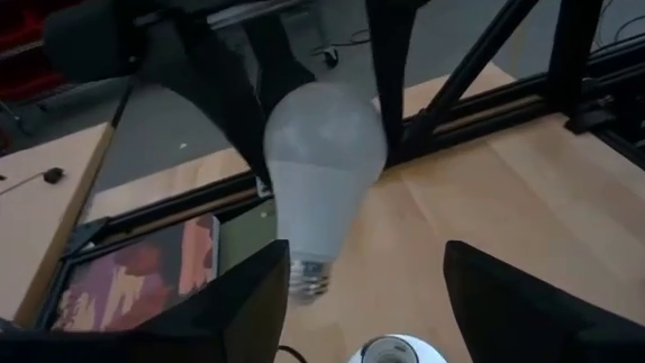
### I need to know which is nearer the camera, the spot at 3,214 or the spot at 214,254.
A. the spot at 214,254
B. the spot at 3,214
A

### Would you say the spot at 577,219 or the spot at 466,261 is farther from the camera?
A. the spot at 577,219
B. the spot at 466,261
A

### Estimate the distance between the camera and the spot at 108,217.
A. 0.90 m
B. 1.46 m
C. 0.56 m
C

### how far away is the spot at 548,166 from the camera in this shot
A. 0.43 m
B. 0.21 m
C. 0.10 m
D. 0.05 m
A

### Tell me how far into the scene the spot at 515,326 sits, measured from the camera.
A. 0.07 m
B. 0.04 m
A

